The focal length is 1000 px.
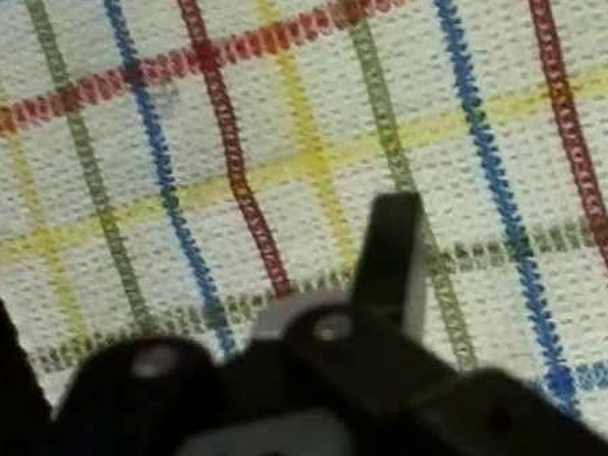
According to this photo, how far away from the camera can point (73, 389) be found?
0.114 m

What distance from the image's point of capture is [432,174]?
0.323 meters

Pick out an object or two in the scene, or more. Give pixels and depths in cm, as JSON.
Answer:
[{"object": "towel", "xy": [291, 17], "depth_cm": 33.3}]

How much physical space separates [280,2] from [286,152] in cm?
5.0

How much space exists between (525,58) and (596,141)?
1.33 inches

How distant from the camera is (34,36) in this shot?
0.385m

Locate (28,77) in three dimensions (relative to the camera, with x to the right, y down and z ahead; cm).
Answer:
(-9.8, -5.6, 39.0)

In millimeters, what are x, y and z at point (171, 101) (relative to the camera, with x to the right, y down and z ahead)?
(-45, -44, 363)

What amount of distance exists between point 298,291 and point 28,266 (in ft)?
0.367

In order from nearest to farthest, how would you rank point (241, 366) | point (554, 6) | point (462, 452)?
1. point (462, 452)
2. point (241, 366)
3. point (554, 6)

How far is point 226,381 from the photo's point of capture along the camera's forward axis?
0.120 meters

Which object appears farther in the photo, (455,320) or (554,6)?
(455,320)

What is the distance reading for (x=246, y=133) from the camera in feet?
1.154

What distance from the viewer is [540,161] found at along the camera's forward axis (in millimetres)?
304

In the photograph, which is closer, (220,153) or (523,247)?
(523,247)

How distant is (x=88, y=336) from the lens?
15.88 inches

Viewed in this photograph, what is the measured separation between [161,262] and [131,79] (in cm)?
6.6

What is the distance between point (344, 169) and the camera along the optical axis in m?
0.337
